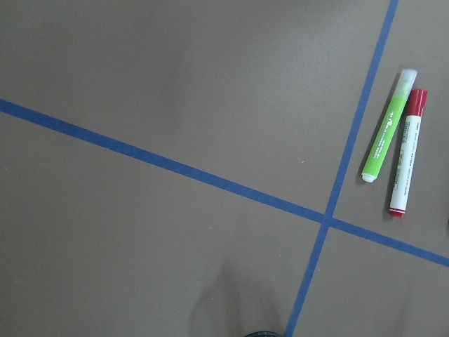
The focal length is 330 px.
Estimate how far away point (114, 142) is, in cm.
29.2
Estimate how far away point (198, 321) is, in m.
0.314
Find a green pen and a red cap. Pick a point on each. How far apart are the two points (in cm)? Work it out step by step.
Green pen: at (372, 168), depth: about 34.5 cm
Red cap: at (418, 95), depth: about 36.1 cm
Gap across the image: about 10.1 cm
Depth gap = 36.1 - 34.5 = 1.6 cm
Distance = sqrt(gap across the image^2 + depth gap^2) = sqrt(10.1^2 + 1.6^2) = 10.2 cm
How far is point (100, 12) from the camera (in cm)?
28.7
